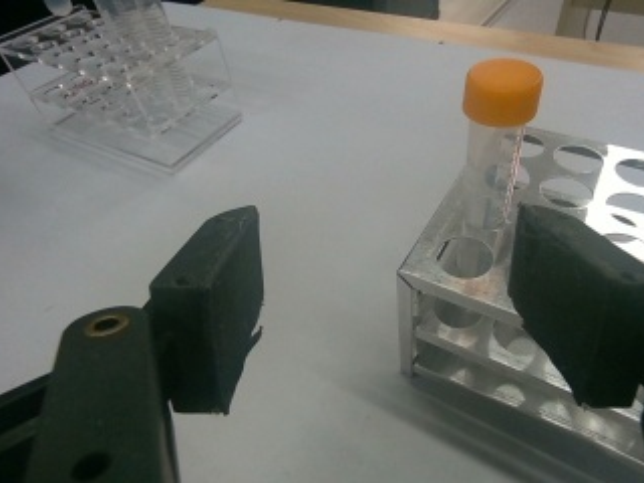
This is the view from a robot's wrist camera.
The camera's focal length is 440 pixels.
[request] Which has the larger depth value, the surface at column 103, row 143 or the surface at column 473, row 29?
[reply] The surface at column 473, row 29
[request] Which has the larger depth value, the surface at column 552, row 75 or the surface at column 510, row 256?
[reply] The surface at column 552, row 75
[request] Which has the larger depth value, the surface at column 465, row 228 or the surface at column 202, row 329?
[reply] The surface at column 465, row 228
[request] Is the surface at column 359, row 55 out past 200 mm from the camera?
[reply] Yes
[request] Between the surface at column 359, row 55 and the surface at column 473, row 29, how far is it, in mm?
[reply] ~160 mm
